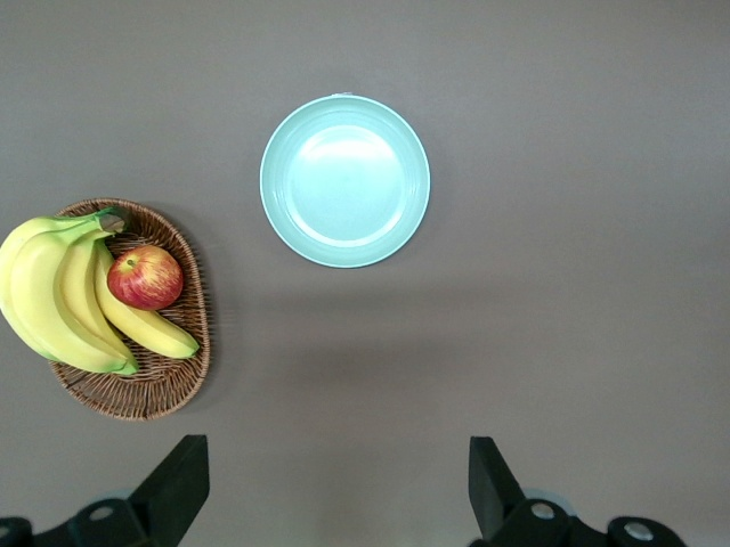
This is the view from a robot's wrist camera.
Input: how far between the surface at 164,290 and the surface at 343,344
I need it in cm. Round it. Use a full sentence.
Output: The distance from the surface at 164,290 to the surface at 343,344 is 22 cm.
Input: how far between the surface at 105,40 and the surface at 565,521
I need it in cm. Round it. Use a full sentence.
Output: The distance from the surface at 105,40 to the surface at 565,521 is 63 cm.
Input: how far between the surface at 258,460 and the surface at 713,92
I need it in cm. Round it. Use a full sentence.
Output: The distance from the surface at 258,460 to the surface at 713,92 is 73 cm.
Input: The surface at 343,344 is how far from the camera in cm? Round it. Use a full sentence.
Output: Along the camera's viewing axis, the surface at 343,344 is 57 cm out.
Input: what depth is the surface at 155,440 at
I need it in cm. Round it. Use a full sentence.
Output: Seen from the camera, the surface at 155,440 lies at a depth of 60 cm.
Input: Of the surface at 164,290 and the surface at 565,521, which sits deeper in the scene? Use a full sentence.
Output: In terms of distance to the camera, between the surface at 164,290 and the surface at 565,521 the larger belongs to the surface at 164,290.
